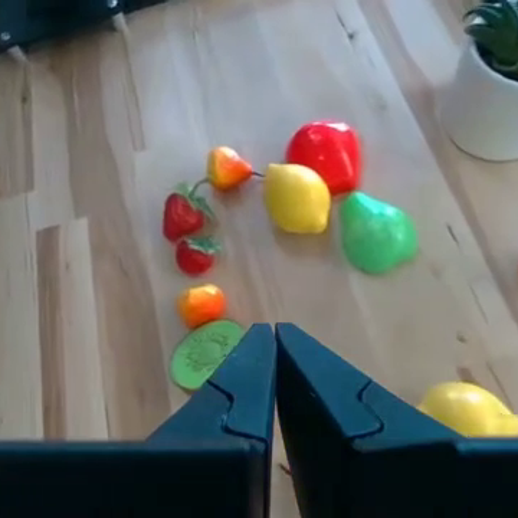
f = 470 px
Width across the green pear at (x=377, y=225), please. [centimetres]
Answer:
4.8cm
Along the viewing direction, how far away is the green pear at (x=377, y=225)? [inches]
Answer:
12.1in
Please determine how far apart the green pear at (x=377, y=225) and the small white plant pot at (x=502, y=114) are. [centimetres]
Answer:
10.2cm
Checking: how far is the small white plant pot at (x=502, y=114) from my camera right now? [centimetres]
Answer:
29.0cm
